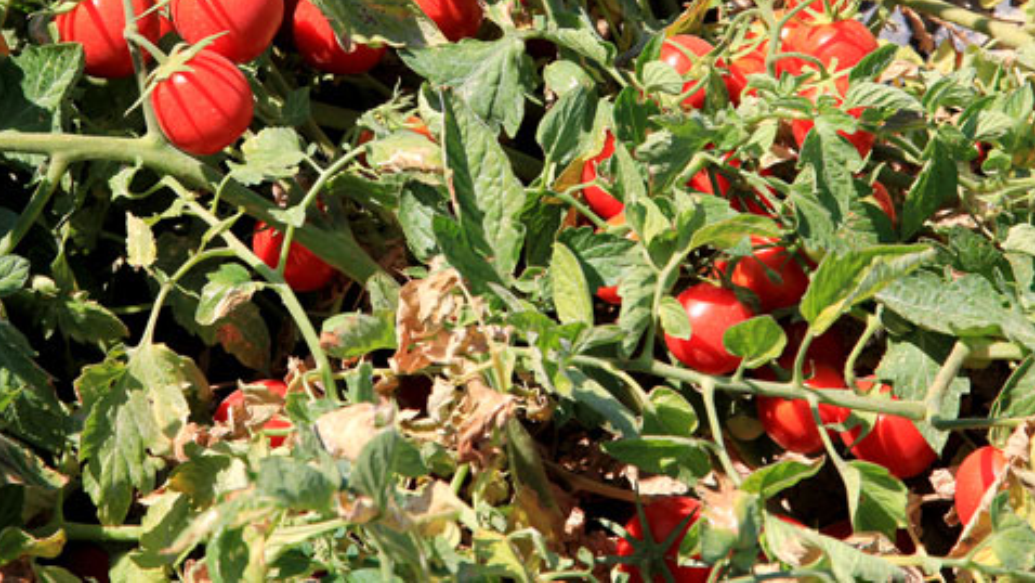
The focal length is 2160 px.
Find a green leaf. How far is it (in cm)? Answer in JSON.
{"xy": [483, 185], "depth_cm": 99.6}
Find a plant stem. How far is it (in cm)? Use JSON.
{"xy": [163, 165], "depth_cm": 102.4}
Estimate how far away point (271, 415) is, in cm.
98.3
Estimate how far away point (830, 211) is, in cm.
100.2
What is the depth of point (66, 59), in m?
1.035
